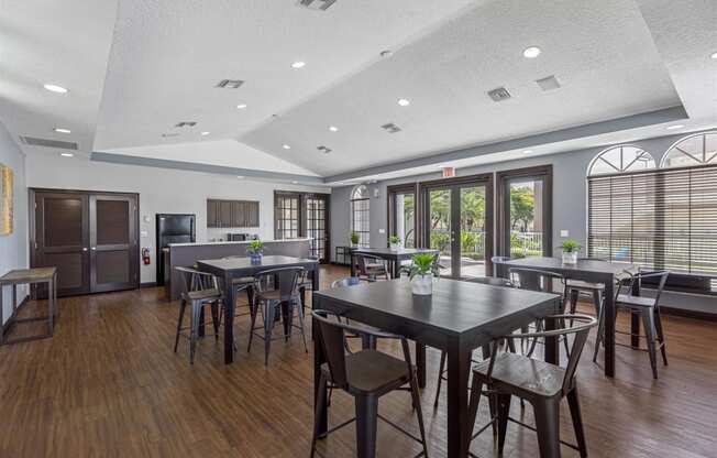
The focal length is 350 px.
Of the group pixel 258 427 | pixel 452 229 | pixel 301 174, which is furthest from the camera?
pixel 301 174

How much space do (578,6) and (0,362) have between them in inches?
241

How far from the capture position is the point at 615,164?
5348mm

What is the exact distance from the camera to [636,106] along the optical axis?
416cm

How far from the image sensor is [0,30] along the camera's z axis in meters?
2.15

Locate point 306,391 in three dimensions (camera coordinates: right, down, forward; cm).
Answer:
(-42, 130, 277)

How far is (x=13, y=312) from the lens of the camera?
4.69m

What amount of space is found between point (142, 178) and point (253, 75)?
16.0 feet

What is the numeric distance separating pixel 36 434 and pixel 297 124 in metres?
5.38

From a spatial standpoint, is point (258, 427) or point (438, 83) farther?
point (438, 83)

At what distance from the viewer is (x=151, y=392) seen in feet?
9.05

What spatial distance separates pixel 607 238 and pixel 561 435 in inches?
171

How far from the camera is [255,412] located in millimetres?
2461

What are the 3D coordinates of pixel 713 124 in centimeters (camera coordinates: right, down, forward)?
(434, -127, 424)

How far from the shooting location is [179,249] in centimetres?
612

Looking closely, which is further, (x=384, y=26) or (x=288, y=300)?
(x=288, y=300)

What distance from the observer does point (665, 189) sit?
487 centimetres

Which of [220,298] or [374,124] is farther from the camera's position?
[374,124]

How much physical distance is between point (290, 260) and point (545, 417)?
323 centimetres

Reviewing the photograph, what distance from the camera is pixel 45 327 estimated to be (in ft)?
14.7

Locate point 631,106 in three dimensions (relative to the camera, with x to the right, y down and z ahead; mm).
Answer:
(3295, -1478, 4176)

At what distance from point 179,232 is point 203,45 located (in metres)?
5.64

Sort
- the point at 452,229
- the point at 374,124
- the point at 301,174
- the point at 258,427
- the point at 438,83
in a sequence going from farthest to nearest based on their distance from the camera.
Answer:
the point at 301,174
the point at 452,229
the point at 374,124
the point at 438,83
the point at 258,427
